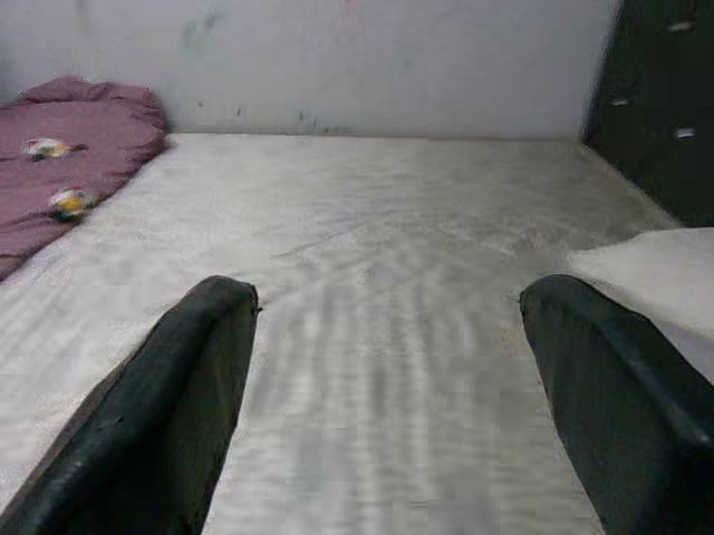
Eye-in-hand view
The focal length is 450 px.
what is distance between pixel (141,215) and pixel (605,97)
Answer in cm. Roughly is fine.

118

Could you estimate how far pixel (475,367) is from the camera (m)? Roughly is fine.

0.60

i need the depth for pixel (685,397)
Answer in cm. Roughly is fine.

6

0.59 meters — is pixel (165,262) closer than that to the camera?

Nope.

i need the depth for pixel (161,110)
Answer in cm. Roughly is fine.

132

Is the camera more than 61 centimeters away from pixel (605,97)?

Yep.

